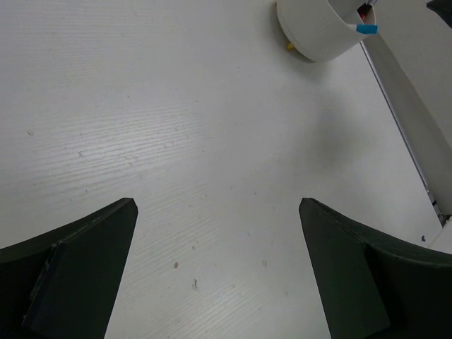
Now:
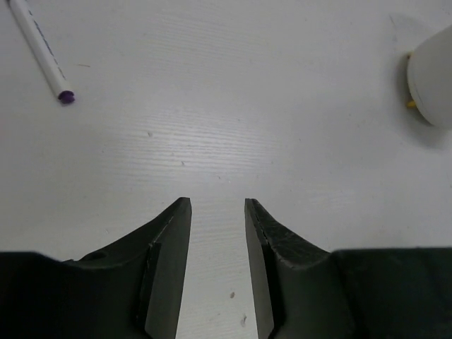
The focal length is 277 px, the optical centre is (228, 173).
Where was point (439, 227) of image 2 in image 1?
[343, 147]
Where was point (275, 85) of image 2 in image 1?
[156, 55]
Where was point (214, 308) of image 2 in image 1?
[161, 283]
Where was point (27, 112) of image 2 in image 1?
out of view
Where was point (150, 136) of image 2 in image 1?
[31, 135]
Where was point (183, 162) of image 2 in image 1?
[80, 152]
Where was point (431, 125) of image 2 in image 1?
[312, 62]
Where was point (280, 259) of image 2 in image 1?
on the gripper
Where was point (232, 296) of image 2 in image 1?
[175, 266]
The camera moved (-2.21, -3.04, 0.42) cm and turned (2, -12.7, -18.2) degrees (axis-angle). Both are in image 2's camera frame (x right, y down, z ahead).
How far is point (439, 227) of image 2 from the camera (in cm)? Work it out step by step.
In image 1: (343, 147)
Lens distortion: small
Corrected for the turn = (343, 147) rotated by (-2, 12.7, 18.2) degrees = (424, 206)
Parallax in y = 206 - 227 = -21 px
Pixels from centre = 206 - 173 = 33 px
Depth = (focal length * move down - pixels from centre * move ahead) / parallax = (277 * (-3.04) - 33 * 0.42) / (-21) = (-842.08 - 13.86) / (-21) = -855.94 / (-21) = 40.8 cm
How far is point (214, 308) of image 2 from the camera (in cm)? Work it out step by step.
In image 1: (161, 283)
Lens distortion: small
Corrected for the turn = (161, 283) rotated by (-2, 12.7, 18.2) degrees = (191, 273)
Parallax in y = 273 - 308 = -35 px
Pixels from centre = 273 - 173 = 100 px
Depth = (focal length * move down - pixels from centre * move ahead) / parallax = (277 * (-3.04) - 100 * 0.42) / (-35) = (-842.08 - 42) / (-35) = -884.08 / (-35) = 25.3 cm
